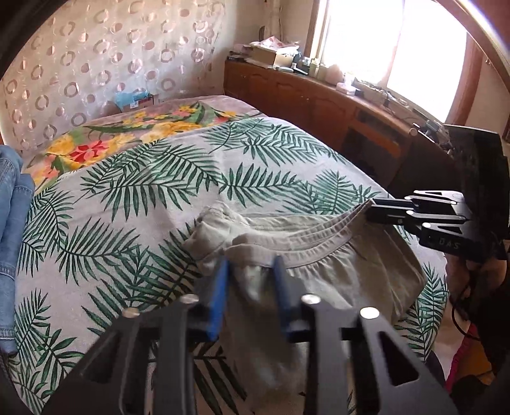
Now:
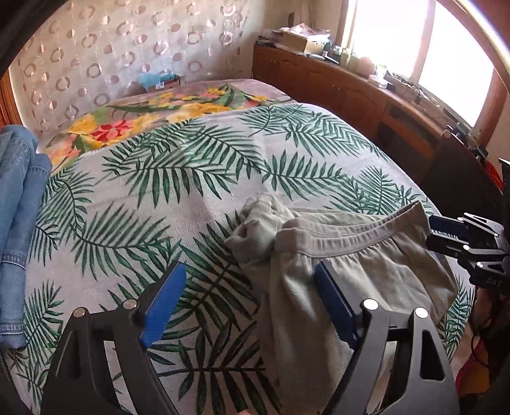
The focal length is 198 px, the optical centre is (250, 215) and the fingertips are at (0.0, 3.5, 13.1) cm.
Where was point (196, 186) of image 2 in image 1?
[161, 200]
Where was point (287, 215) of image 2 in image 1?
[239, 220]
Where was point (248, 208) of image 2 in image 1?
[202, 215]
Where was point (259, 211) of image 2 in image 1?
[211, 217]
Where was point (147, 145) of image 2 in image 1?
[119, 165]
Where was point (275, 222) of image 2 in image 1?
[227, 225]
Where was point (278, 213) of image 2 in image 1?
[230, 218]
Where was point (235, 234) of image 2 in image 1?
[190, 238]
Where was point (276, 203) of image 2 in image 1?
[228, 210]
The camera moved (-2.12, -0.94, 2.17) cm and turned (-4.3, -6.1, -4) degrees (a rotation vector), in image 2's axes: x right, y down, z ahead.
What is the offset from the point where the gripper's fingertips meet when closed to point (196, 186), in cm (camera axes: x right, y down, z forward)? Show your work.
Match in image 1: (161, 200)
Lens distortion: too large to triangulate
Estimated depth ≈ 18.2 cm
Right of the camera ≈ -5.2 cm
Down from the camera ≈ -2.7 cm
Offset = (right, down, depth) - fingertips = (-5.2, -2.7, 18.2) - (0.0, 3.5, 13.1) = (-5.2, -6.2, 5.1) cm
Is that point where the fingertips would close? no
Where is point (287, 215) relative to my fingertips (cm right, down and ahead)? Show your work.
Match in image 1: (239, 220)
Lens distortion: small
With the camera's turn undone = (239, 220) rotated by (4.3, 6.1, 4) degrees = (260, 205)
Parallax in x = 260 - 287 = -27 px
Pixels from centre = 260 - 250 = 10 px
Depth = (focal length · move right - pixels from centre · move ahead) / parallax = (198 · (-2.12) - 10 · 2.17) / (-27) = (-419.76 - 21.7) / (-27) = -441.46 / (-27) = 16.4 cm
Right of the camera = (x - centre x) · depth / focal length = (287 - 250) · 16.4 / 198 = 3.1 cm
Down from the camera = (y - centre y) · depth / focal length = (215 - 215) · 16.4 / 198 = 0.0 cm
Offset = (right, down, depth) - fingertips = (3.1, 0.0, 16.4) - (0.0, 3.5, 13.1) = (3.1, -3.5, 3.3) cm
Is that point where the fingertips would close? no
